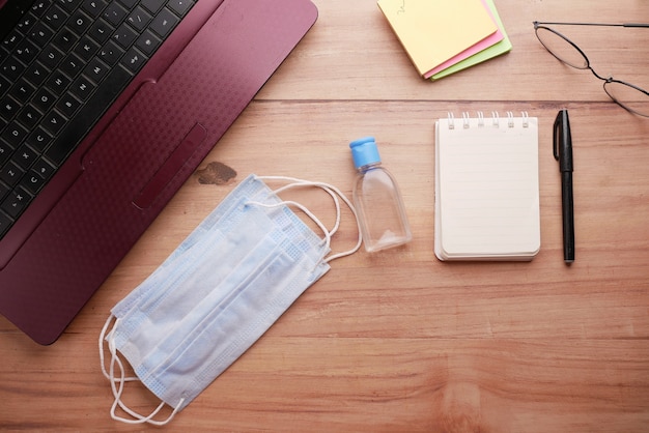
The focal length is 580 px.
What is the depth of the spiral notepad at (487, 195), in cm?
75.7
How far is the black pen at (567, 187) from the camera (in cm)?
75.4
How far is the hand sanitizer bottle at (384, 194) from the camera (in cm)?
77.7
